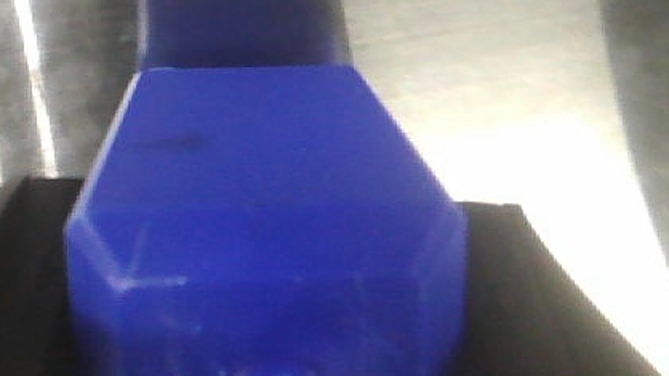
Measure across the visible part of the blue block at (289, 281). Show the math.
Physical size: about 4.2 cm
Opposite edges: (69, 281), (463, 281)
Size in pixels = 463 - 69 = 394 px
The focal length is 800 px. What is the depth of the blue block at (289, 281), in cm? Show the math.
Distance from the camera = focal length * physical size / size in pixels = 800 * 4.2 / 394 = 8.5 cm
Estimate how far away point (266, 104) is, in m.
0.126
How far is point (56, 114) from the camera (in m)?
0.156
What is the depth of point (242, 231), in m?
0.083
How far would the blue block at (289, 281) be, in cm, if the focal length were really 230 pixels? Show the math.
Distance from the camera = focal length * physical size / size in pixels = 230 * 4.2 / 394 = 2.5 cm
